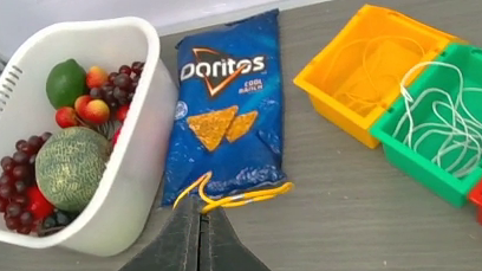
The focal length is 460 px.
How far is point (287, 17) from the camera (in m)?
0.737
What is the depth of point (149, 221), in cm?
66.9
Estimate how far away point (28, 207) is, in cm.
67.4
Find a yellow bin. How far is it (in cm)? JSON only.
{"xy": [352, 81], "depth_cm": 63.2}
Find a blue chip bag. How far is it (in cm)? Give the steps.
Pixel: (226, 135)
Edge pixels: (177, 109), (283, 105)
Size in pixels = sqrt((283 - 177)**2 + (109 - 105)**2) = 106 px
True size ~ 15.5 cm
Depth = focal length * true size / size in pixels = 460 * 15.5 / 106 = 67.3 cm
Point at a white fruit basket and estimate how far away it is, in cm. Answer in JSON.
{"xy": [19, 111], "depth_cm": 73.7}
